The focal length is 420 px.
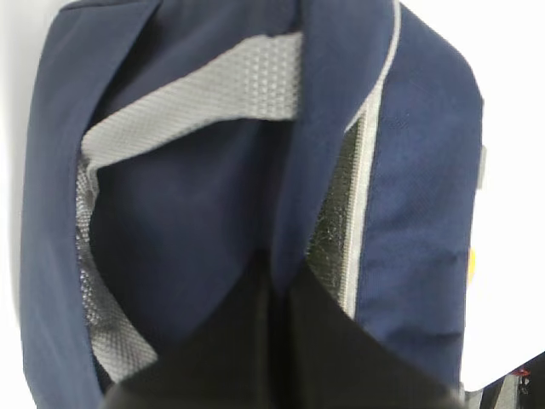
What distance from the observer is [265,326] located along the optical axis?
0.262 ft

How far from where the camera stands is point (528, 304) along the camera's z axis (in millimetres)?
533

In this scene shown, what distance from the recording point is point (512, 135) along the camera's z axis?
488 millimetres

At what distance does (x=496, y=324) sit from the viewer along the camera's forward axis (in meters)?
0.510

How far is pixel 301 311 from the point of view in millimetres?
85

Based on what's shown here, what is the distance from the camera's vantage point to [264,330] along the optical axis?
0.257 ft

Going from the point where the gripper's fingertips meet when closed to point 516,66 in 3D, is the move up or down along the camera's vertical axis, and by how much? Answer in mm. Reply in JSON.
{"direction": "up", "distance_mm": 172}

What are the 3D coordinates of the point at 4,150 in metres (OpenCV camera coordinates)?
(-0.173, -0.026, 0.273)

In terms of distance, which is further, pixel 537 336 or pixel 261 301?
pixel 537 336

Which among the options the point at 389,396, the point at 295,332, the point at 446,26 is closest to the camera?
the point at 389,396

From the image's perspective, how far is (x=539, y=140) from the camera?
1.673ft

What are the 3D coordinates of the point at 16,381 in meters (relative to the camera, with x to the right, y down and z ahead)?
(-0.178, 0.132, 0.293)

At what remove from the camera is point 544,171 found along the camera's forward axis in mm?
520

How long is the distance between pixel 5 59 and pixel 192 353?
277 millimetres

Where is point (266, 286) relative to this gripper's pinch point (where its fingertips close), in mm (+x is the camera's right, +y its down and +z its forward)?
(-4, -10, -25)

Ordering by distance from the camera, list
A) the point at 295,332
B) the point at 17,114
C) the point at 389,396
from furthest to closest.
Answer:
the point at 17,114 > the point at 295,332 > the point at 389,396

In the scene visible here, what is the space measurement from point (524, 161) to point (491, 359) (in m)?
0.242

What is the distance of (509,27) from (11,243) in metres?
0.514

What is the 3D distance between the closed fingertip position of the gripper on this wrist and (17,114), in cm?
24.0

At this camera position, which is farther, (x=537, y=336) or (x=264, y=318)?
(x=537, y=336)

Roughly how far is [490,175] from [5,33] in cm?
47.5

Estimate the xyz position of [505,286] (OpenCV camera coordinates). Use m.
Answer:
(0.281, 0.116, 0.509)

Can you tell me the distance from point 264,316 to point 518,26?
0.515m

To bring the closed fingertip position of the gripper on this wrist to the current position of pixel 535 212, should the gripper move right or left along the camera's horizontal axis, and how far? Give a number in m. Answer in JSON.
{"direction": "right", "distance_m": 0.321}

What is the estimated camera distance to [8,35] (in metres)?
0.267

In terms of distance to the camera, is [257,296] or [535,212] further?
[535,212]
